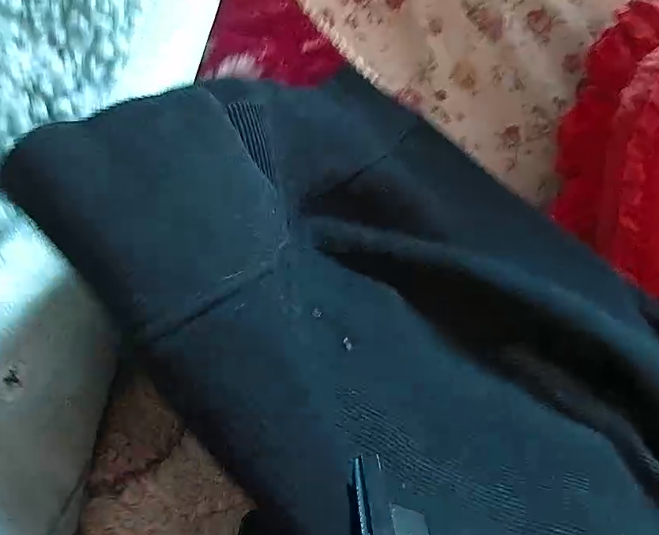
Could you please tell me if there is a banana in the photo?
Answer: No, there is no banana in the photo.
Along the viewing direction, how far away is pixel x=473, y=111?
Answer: Roughly 38.7 cm.
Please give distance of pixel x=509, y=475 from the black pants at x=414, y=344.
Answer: Roughly 5.8 cm.
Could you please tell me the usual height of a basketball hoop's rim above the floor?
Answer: A regulation basketball rim is 10 feet, or about 3.05 metres, above the floor.
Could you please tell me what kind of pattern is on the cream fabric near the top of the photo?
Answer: The cream fabric has a floral pattern.
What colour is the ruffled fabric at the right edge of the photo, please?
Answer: The ruffled fabric is bright red.
